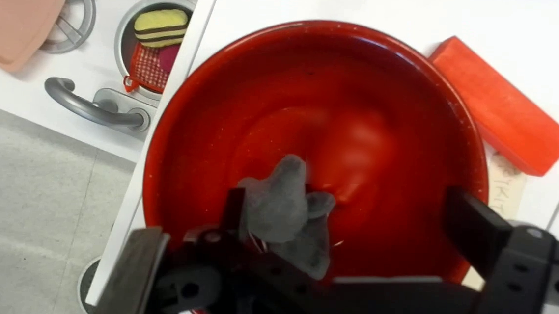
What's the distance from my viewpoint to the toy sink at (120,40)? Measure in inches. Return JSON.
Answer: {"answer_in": 23.0}
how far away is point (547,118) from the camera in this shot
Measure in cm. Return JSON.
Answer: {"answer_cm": 20.6}
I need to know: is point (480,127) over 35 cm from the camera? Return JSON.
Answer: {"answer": false}
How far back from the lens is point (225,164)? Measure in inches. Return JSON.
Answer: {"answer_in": 7.7}
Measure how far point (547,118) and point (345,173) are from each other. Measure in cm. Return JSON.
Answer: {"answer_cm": 12.1}
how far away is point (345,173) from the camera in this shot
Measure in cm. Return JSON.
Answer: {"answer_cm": 20.2}
